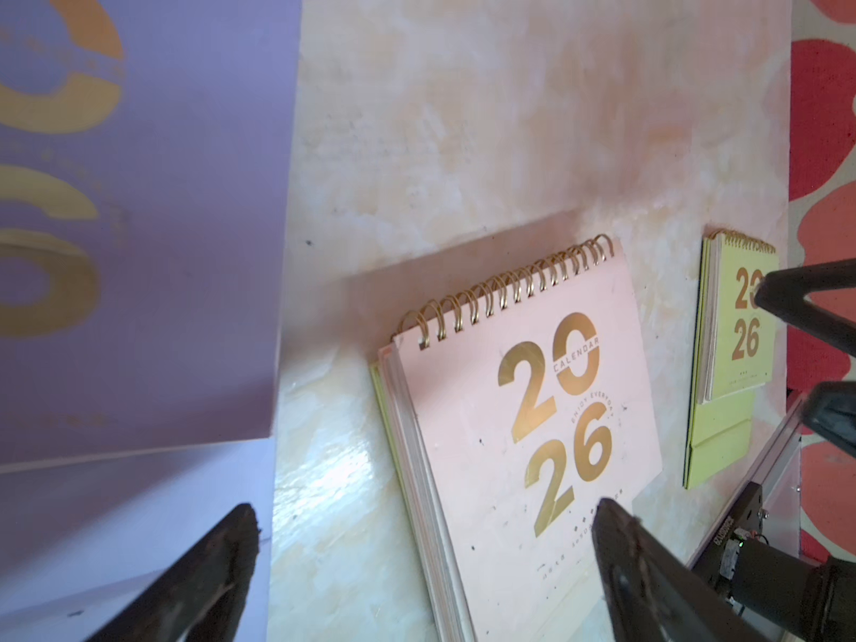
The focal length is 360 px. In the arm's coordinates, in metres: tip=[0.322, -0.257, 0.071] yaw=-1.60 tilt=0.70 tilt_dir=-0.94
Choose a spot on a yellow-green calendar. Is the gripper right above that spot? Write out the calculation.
Yellow-green calendar: pixel (383, 397)
Where the gripper would land: (341, 442)
Error right in the image ≈ 0.017 m
Error up in the image ≈ 0.015 m
Image right, in the arm's axes = (cos(yaw), sin(yaw)) = (cos(-1.60), sin(-1.60)) = (-0.029, -1.000)
Image up, in the arm's axes = (-sin(yaw), cos(yaw)) = (1.000, -0.029)
Move = error right × image right + error up × image up = 0.017 × (-0.029, -1.000) + 0.015 × (1.000, -0.029) = (0.015, -0.017) m
Target = tip + move = (0.322, -0.257) + (0.015, -0.017) = (0.337, -0.274) m
Distance to move = √(0.015² + (-0.017)²) = 0.023 m
Lined up (within 0.02 m)? 0.023 ≥ 0.02, so no
